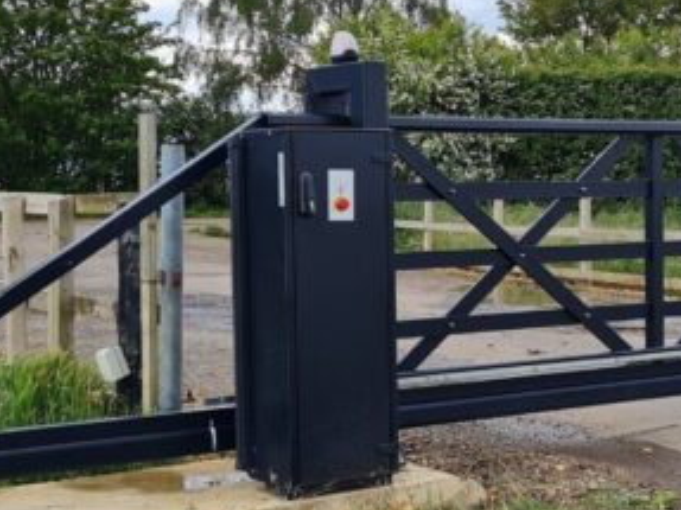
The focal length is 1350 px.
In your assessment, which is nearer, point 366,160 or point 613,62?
point 366,160

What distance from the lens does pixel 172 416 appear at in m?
4.56

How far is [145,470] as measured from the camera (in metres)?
4.82

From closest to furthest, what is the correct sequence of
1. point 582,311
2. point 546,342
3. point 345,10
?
point 582,311
point 546,342
point 345,10

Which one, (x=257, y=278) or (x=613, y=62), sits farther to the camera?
(x=613, y=62)

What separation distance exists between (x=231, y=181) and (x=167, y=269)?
3.40 feet

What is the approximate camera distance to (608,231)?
47.1 ft

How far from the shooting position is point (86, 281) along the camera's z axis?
44.3 feet

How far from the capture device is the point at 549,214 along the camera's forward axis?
5385 millimetres

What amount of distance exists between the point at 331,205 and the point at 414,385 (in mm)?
979

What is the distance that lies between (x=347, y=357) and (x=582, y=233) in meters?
8.30

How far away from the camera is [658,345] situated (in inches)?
217

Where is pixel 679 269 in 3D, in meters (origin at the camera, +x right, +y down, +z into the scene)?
(3.27, 0.14, 12.90)

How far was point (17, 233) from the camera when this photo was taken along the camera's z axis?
6.90 m

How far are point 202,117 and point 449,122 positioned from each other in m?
29.2

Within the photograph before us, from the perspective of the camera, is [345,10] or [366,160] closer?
[366,160]

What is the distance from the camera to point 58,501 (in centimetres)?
436

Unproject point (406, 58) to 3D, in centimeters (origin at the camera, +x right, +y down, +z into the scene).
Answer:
(112, -332, 2272)

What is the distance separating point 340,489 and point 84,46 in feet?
85.5

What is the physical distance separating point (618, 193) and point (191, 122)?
92.2 feet

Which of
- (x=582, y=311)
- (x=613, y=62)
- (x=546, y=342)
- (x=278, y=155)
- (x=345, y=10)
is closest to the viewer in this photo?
(x=278, y=155)

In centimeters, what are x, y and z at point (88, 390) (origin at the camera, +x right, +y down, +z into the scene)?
(-109, 59, 600)

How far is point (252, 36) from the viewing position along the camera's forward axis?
3927 centimetres
